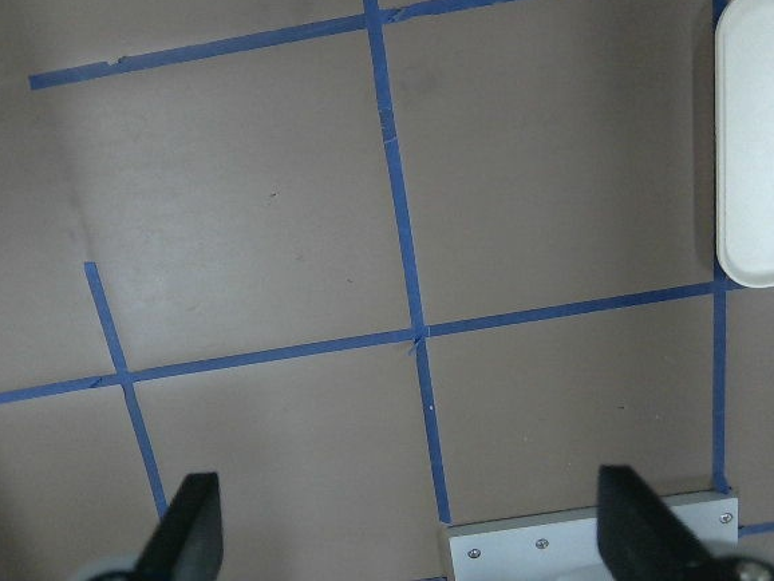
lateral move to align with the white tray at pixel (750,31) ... 259 mm to the right
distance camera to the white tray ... 430 mm
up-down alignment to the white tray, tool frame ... 185 mm up
